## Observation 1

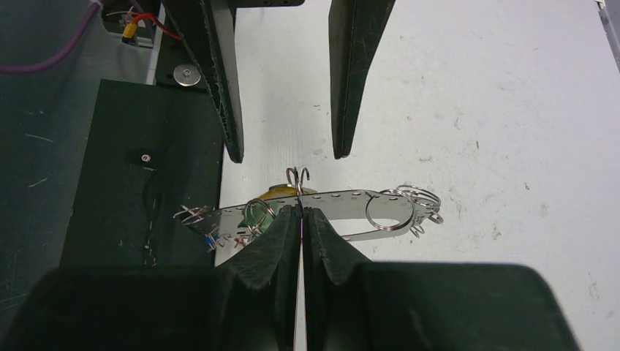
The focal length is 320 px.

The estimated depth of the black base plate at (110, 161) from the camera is thirty-one centimetres.
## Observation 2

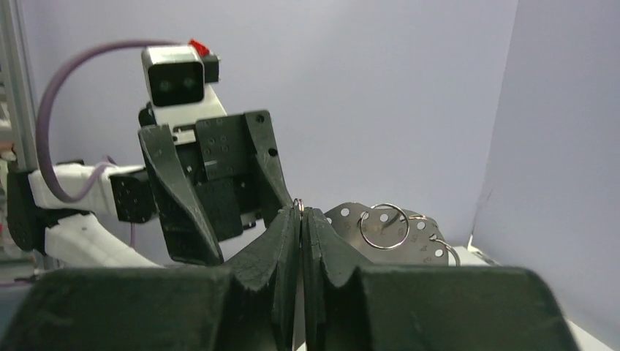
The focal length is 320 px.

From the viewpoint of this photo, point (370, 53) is sixty-nine centimetres away.
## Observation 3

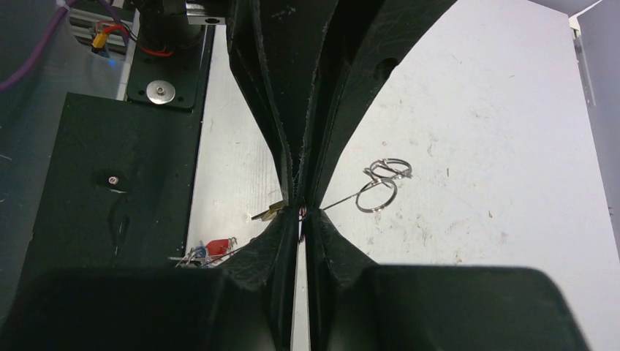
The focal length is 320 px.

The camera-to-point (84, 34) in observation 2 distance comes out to fifty-five centimetres.
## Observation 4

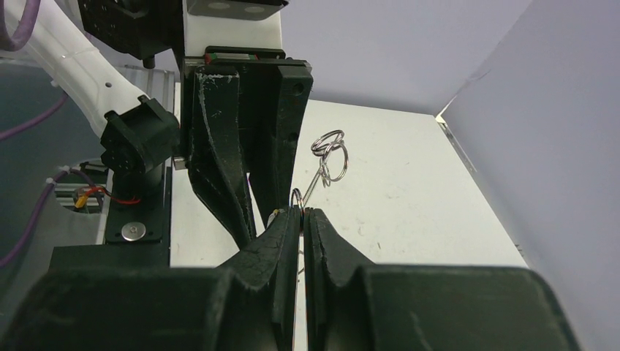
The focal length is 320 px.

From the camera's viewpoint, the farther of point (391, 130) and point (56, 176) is point (391, 130).
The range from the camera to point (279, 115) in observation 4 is nineteen centimetres.
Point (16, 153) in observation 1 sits thirty centimetres from the camera.
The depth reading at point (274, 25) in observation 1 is forty-two centimetres.
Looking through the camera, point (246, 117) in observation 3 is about thirty-eight centimetres away.
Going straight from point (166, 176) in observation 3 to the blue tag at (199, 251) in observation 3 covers nine centimetres.
